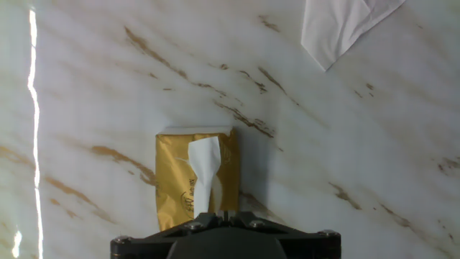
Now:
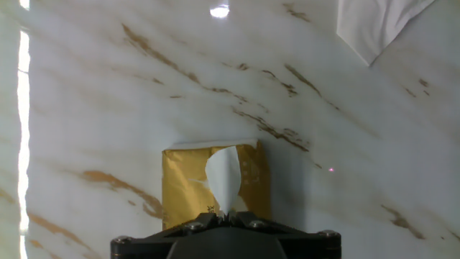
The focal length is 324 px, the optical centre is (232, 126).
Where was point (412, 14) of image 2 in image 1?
[364, 29]
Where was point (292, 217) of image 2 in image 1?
[257, 189]
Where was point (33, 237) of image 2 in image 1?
[52, 196]
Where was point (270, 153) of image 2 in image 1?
[243, 138]
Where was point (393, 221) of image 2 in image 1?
[337, 194]
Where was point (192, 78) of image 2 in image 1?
[182, 75]
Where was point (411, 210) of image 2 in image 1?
[351, 187]
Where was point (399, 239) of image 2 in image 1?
[340, 209]
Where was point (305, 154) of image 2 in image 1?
[270, 139]
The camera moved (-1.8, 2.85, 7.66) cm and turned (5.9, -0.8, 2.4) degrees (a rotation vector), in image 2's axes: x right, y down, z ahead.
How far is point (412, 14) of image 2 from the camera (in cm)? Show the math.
Same point in image 1: (364, 29)
Lens distortion: small
Corrected for the turn = (364, 29) rotated by (-5.9, 0.8, -2.4) degrees = (362, 59)
Parallax in x = 362 - 412 = -50 px
Pixels from centre = 362 - 232 = 130 px
Depth = (focal length × move right - pixels from centre × move ahead) / parallax = (324 × (-1.8) - 130 × 7.66) / (-50) = (-583.2 - 995.8) / (-50) = -1579 / (-50) = 31.6 cm
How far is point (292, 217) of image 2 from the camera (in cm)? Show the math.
Same point in image 1: (257, 189)
Lens distortion: small
Corrected for the turn = (257, 189) rotated by (-5.9, 0.8, -2.4) degrees = (266, 223)
Parallax in x = 266 - 292 = -26 px
Pixels from centre = 266 - 232 = 34 px
Depth = (focal length × move right - pixels from centre × move ahead) / parallax = (324 × (-1.8) - 34 × 7.66) / (-26) = (-583.2 - 260.44) / (-26) = -843.64 / (-26) = 32.4 cm
